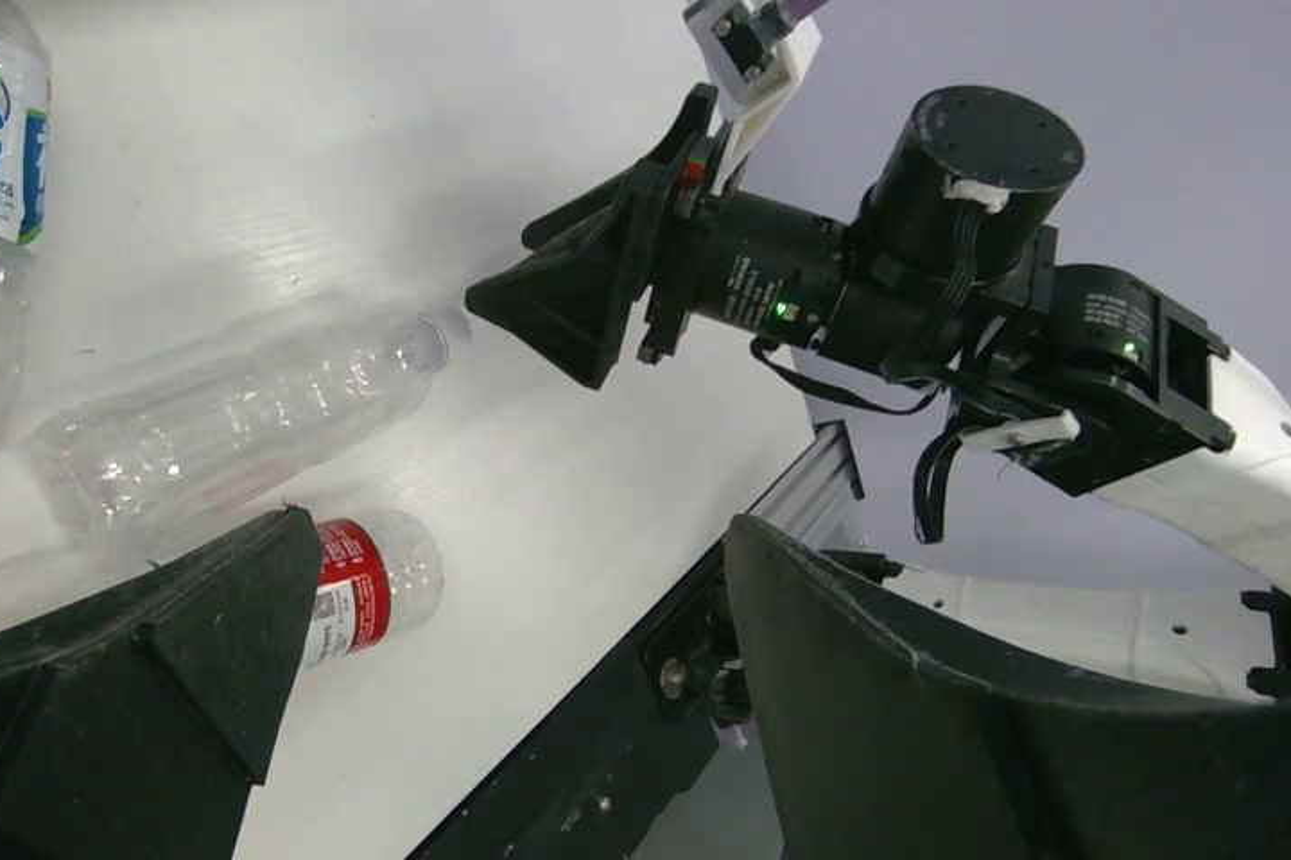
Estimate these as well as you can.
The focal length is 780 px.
The photo places the bottle at (176, 448) at a depth of thirty-five centimetres.
Measured across, the bottle at (176, 448) comes to six centimetres.
The span of the bottle at (176, 448) along its longest direction is twenty-two centimetres.
